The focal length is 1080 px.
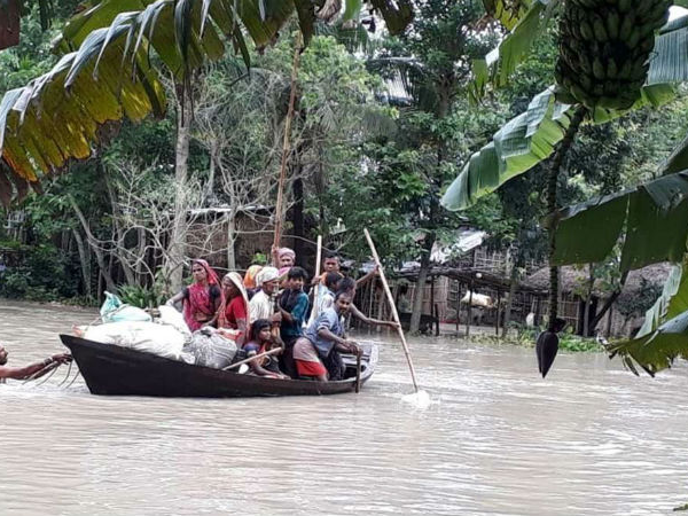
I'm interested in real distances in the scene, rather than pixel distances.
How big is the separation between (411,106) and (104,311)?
13438 mm

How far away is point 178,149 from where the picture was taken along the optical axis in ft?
64.9

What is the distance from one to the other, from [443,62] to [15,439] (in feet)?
47.9

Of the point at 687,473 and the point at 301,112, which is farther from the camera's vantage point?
the point at 301,112

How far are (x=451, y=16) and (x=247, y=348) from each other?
38.9ft

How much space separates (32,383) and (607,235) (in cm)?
900

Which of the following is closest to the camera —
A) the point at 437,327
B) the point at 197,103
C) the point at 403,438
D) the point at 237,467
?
the point at 237,467

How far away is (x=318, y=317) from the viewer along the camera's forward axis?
1055 centimetres

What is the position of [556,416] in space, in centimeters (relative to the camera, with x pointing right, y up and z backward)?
(224, -168, -1154)

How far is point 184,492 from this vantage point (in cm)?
646

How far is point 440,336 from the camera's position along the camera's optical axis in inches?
914

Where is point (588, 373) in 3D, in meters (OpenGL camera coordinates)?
(3.84, -1.81, -17.20)

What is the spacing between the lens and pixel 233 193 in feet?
63.3

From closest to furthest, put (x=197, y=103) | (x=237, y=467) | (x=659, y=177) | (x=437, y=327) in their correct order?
(x=659, y=177) < (x=237, y=467) < (x=197, y=103) < (x=437, y=327)

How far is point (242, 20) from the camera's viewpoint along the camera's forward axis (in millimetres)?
3224

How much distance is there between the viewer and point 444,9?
20.7m

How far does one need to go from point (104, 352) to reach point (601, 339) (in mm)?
15812

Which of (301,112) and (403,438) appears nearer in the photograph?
(403,438)

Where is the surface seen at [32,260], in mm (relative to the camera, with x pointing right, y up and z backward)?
(-7558, -70, -25950)

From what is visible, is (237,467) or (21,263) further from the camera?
(21,263)

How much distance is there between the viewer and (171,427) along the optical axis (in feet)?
28.6

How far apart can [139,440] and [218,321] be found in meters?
2.52

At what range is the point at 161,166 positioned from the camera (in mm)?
21103
